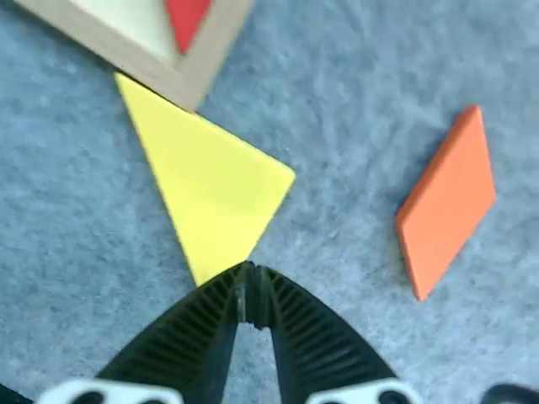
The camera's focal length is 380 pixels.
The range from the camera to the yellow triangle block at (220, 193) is 0.138 m.
